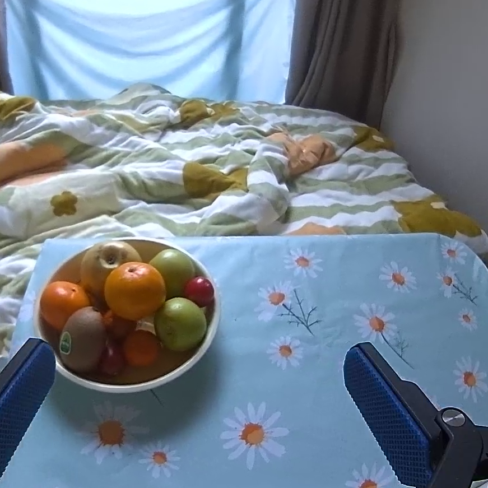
Please work out how wide the tiny orange fruit near (136, 287) is. Tell me briefly. 5.6 centimeters or so.
How far does the camera sit from the small red fruit near (198, 289)? Tell me briefly. Close to 34.7 centimeters.
Give an estimate of the distance between the small red fruit near (198, 289) and the kiwi near (83, 337). Answer in a sentence. The distance is about 12.4 centimeters.
